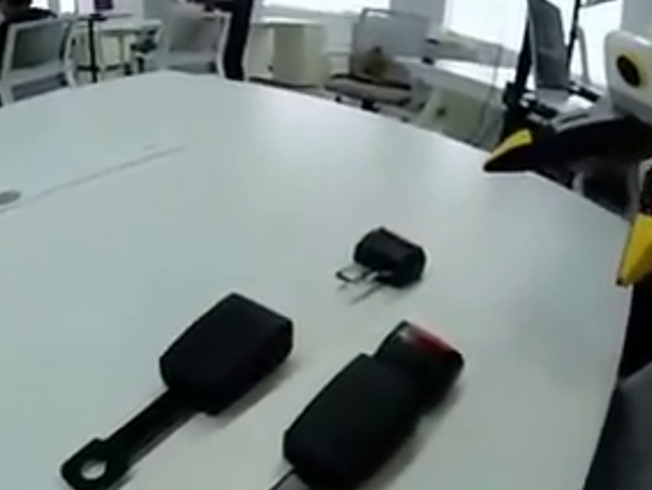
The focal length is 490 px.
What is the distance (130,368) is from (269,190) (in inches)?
11.28

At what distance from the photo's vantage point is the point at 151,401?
0.800 feet

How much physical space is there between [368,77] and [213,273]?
9.570ft

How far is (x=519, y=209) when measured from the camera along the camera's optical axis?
0.603 meters

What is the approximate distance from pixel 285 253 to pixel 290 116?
452 mm

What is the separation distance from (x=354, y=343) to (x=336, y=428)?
0.097m

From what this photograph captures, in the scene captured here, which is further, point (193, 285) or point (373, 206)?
point (373, 206)

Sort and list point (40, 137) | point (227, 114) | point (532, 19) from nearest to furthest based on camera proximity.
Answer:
1. point (40, 137)
2. point (227, 114)
3. point (532, 19)

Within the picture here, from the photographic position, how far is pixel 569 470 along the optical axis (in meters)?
0.256

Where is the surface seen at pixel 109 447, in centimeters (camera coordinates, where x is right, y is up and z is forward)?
(-10.6, -9.9, 21.0)

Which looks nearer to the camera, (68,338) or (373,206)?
(68,338)

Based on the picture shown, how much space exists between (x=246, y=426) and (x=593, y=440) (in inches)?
9.23

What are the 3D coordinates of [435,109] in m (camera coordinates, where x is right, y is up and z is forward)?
(0.583, 0.702, 2.427)

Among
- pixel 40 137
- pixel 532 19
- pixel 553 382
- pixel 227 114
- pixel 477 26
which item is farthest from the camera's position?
pixel 477 26

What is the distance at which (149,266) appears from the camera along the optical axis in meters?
0.362

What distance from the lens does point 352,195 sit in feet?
1.762

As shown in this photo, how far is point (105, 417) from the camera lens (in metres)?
0.232

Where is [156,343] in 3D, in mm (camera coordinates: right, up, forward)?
(-106, -61, 289)

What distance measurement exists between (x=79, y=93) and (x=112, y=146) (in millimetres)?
402

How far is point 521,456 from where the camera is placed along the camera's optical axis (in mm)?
260

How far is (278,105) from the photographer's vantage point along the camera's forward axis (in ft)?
2.849

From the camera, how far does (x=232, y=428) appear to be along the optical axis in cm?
24.2

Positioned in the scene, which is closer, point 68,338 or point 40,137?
point 68,338
